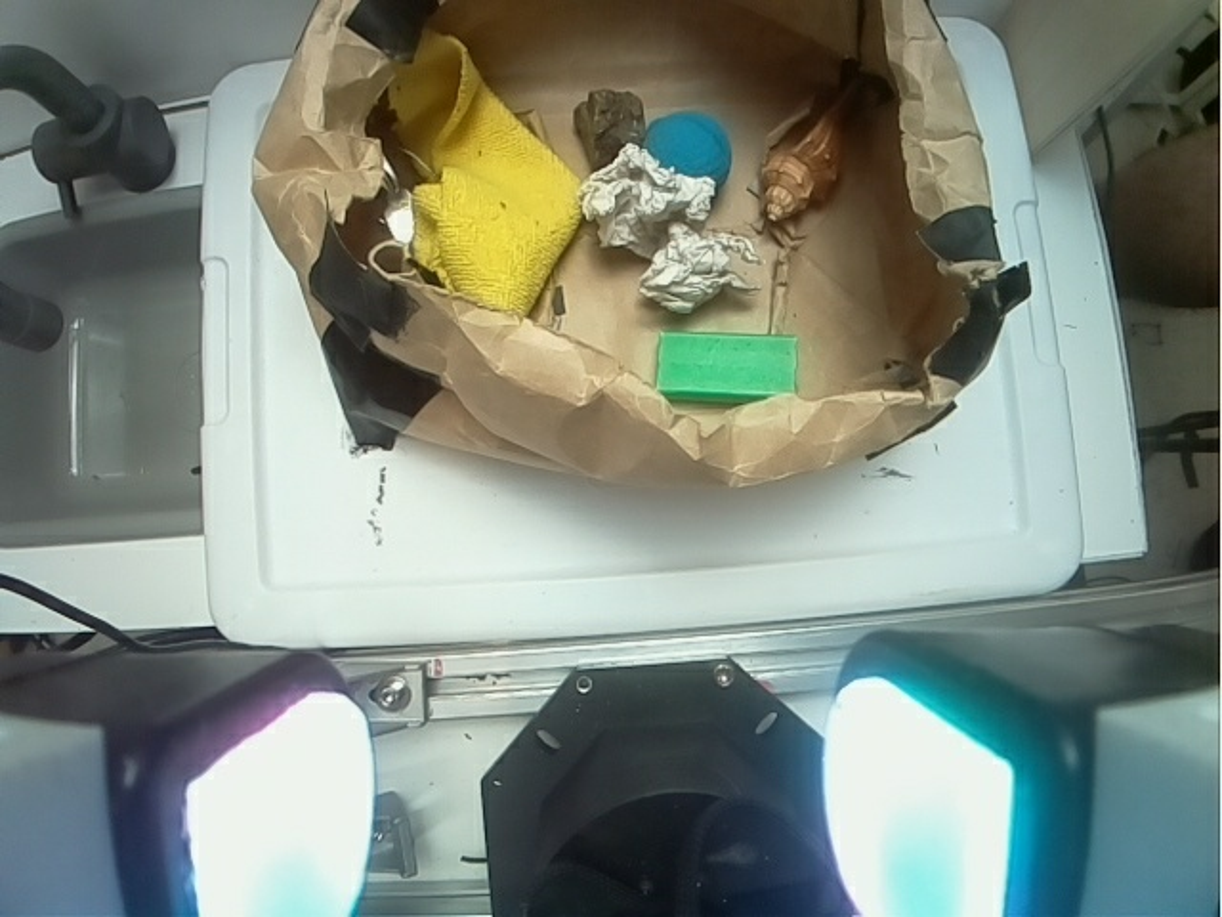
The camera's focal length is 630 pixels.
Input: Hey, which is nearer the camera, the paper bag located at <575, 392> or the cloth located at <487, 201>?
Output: the paper bag
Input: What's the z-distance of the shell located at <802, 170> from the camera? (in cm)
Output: approx. 26.7 centimeters
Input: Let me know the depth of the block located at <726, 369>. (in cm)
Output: approx. 27.5 centimeters
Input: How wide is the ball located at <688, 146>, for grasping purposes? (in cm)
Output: approx. 3.8 centimeters
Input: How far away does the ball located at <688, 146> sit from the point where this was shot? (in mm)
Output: approx. 259 millimeters
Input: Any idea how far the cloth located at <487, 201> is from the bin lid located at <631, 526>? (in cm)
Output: approx. 15.4 centimeters
